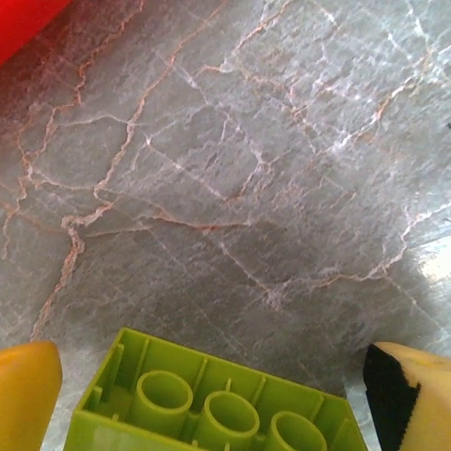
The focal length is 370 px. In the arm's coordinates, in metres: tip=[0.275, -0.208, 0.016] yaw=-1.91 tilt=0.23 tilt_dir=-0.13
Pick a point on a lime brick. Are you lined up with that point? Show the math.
Lime brick: pixel (186, 410)
Going straight down, the gripper lands at: (205, 363)
Offset right in the picture ≈ -0.003 m
Offset up in the picture ≈ 0.001 m
Picture right, in the arm's axes = (cos(yaw), sin(yaw)) = (cos(-1.91), sin(-1.91)) = (-0.333, -0.943)
Picture up, in the arm's axes = (-sin(yaw), cos(yaw)) = (0.943, -0.333)
Move = offset right × picture right + offset up × picture up = -0.003 × (-0.333, -0.943) + 0.001 × (0.943, -0.333) = (0.002, 0.002) m
New position = tip + move = (0.275, -0.208) + (0.002, 0.002) = (0.277, -0.206) m
Distance to move = √(0.002² + 0.002²) = 0.003 m
Lined up (within 0.02 m)? 0.003 < 0.02, so yes
